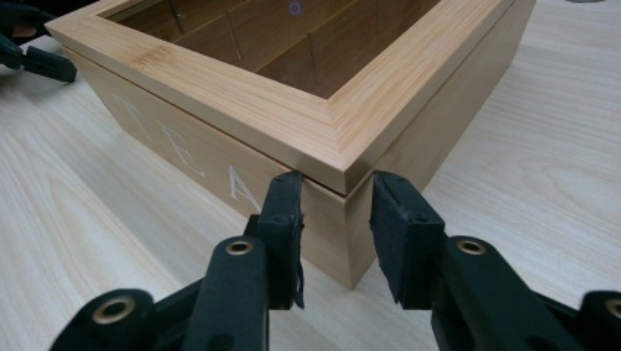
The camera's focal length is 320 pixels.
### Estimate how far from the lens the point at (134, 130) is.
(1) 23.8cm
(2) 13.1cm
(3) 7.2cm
(1)

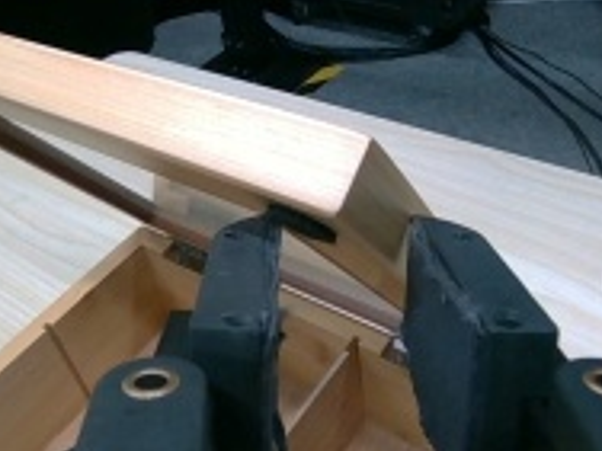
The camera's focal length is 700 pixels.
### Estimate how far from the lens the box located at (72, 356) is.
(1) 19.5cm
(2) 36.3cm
(2)

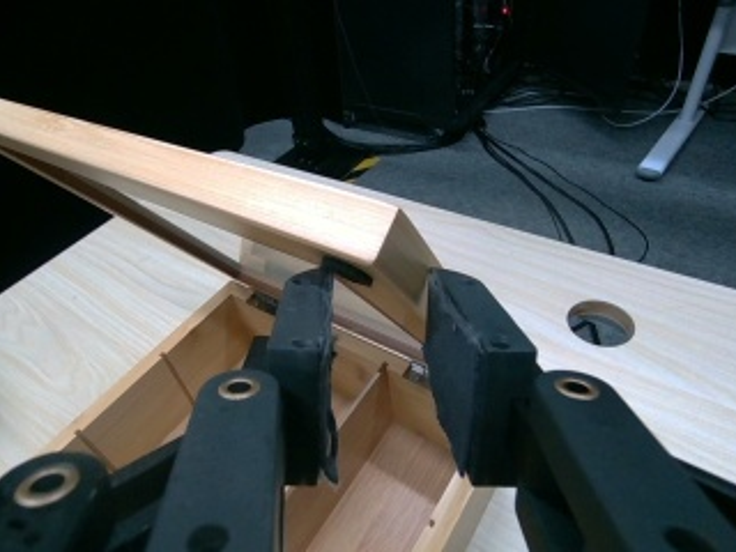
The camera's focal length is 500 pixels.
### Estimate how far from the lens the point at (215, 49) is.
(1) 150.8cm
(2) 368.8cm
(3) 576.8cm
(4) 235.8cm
(1)

